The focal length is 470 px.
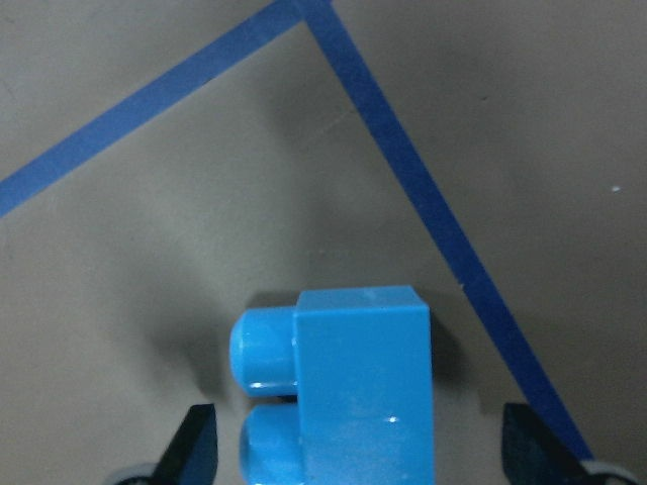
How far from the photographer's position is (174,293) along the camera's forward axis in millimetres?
161

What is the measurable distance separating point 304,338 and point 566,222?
96 mm

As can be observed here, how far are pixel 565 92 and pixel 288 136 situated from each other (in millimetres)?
91

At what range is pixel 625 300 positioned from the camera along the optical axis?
15.8cm

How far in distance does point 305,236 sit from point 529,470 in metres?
0.094

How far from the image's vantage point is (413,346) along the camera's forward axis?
0.128m

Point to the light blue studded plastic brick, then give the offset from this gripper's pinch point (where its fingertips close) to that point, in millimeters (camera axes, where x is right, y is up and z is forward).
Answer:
(350,389), offset (-6, 17, -30)

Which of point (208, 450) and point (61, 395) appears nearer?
point (208, 450)

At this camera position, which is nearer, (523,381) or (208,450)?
(208,450)

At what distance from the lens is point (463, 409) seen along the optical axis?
0.163 metres

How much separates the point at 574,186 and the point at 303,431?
116 mm

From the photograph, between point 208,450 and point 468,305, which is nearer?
point 208,450

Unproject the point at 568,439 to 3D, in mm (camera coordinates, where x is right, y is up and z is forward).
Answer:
(85, -68, 164)

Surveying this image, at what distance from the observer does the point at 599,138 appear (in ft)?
0.502

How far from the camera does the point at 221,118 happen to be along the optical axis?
0.154 m

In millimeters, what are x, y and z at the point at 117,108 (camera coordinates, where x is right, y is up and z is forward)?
(-69, 45, 154)

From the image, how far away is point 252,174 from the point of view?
15.6cm

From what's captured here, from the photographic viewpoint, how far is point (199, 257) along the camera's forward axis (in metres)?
0.159
